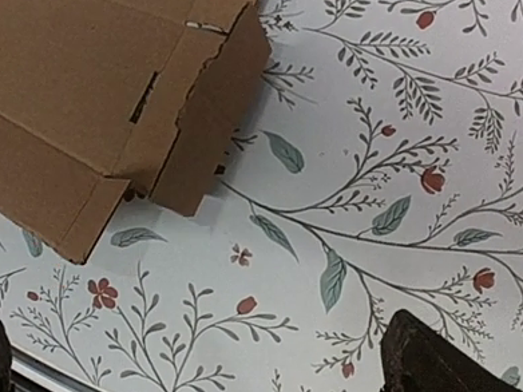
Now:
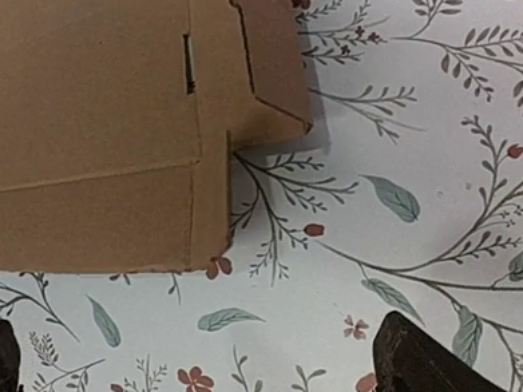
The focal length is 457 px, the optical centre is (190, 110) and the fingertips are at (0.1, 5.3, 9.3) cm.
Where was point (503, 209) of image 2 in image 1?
[372, 174]
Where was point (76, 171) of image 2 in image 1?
[19, 117]
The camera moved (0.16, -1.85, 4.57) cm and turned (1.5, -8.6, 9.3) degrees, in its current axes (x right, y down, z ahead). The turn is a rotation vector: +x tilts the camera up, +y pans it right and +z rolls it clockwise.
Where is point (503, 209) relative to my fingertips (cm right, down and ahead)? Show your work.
In image 1: (372, 174)
Lens distortion: too large to triangulate
Depth ≈ 14.2 cm
Right of the camera ≈ 11.8 cm
Down from the camera ≈ 3.7 cm
Offset = (right, down, depth) - fingertips = (11.8, 3.7, 14.2) - (0.1, 5.3, 9.3) = (11.7, -1.6, 4.9) cm
Between the fingers? no
